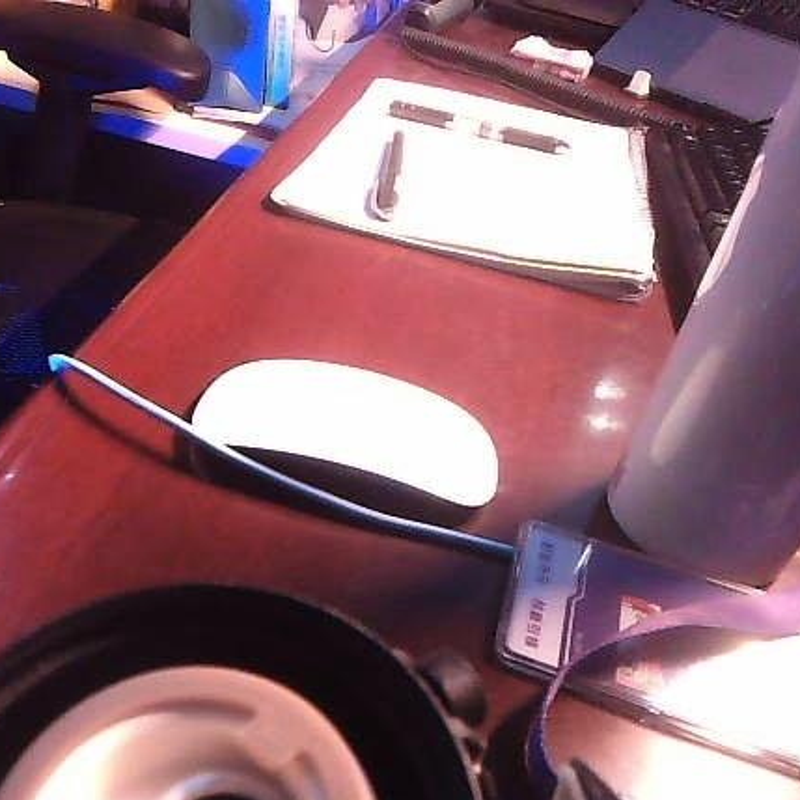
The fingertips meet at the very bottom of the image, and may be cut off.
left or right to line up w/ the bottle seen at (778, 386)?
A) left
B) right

B

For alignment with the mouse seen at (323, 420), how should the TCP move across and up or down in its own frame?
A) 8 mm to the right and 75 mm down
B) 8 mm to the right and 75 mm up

A

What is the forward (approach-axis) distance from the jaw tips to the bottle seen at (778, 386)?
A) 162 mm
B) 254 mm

A

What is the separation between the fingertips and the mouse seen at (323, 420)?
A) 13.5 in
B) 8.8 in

B

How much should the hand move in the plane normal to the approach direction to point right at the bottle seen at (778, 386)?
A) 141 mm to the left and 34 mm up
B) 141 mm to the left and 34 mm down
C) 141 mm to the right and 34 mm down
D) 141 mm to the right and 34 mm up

C

